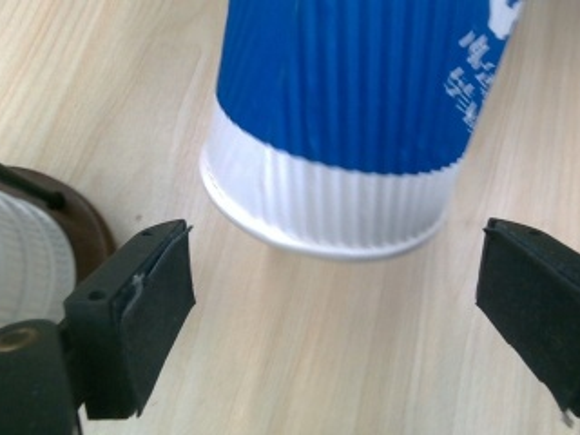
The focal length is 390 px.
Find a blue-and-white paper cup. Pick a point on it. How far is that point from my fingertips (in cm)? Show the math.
Where the fingertips would meet: pixel (331, 243), depth: about 11.4 cm
Blue-and-white paper cup: pixel (354, 82), depth: about 7.6 cm
Ahead = object depth - fingertip depth = 7.6 - 11.4 = -3.8 cm
Right of the fingertips: about 0.1 cm
Down from the fingertips: about -3.4 cm
Distance = sqrt(ahead^2 + right^2 + down^2) = sqrt((-3.8)^2 + 0.1^2 + (-3.4)^2) = 5.1 cm
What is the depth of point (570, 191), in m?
0.213
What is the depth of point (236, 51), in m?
0.084
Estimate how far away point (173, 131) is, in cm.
20.4
